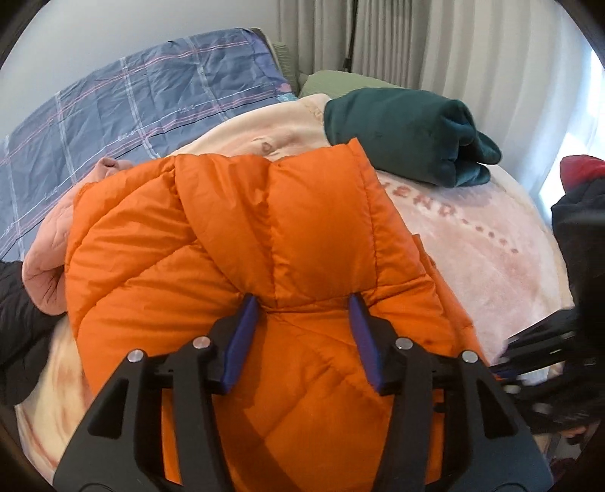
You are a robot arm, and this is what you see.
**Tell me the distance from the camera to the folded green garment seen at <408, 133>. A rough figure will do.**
10 inches.

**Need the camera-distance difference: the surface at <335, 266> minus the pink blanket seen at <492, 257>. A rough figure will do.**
-4 inches.

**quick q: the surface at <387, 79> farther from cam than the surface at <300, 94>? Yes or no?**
No.

